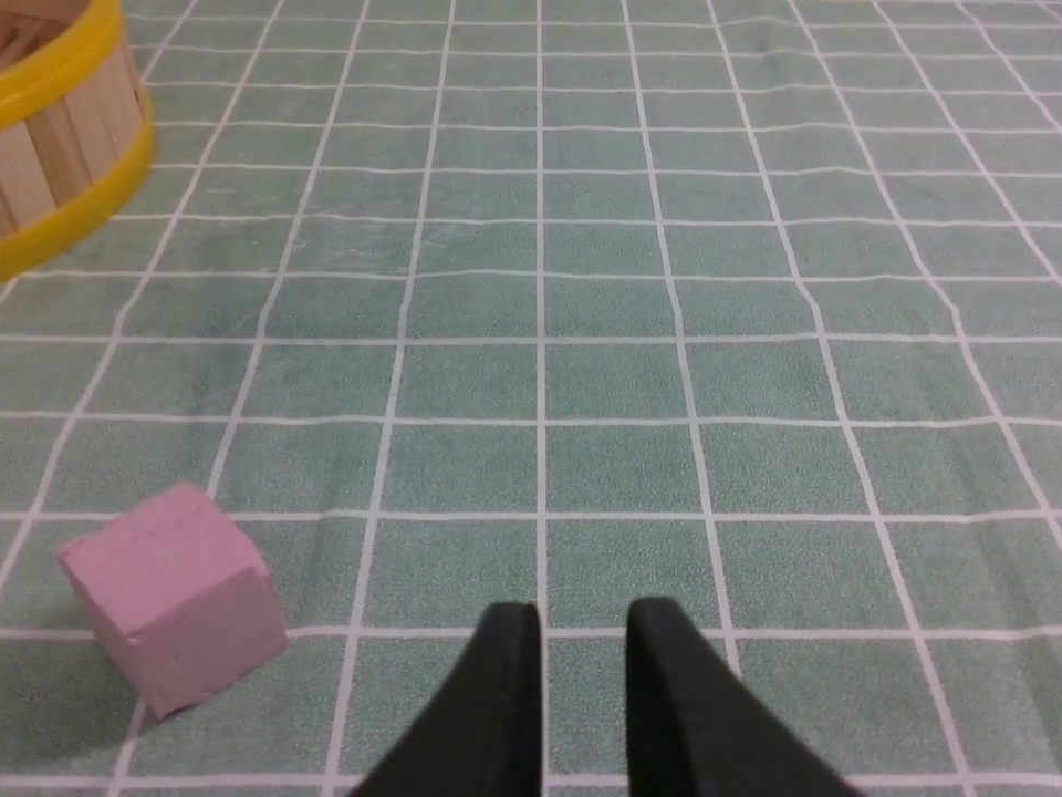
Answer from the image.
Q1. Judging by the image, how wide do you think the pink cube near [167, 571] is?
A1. About 3.7 centimetres.

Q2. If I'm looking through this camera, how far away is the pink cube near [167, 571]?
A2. About 19.7 centimetres.

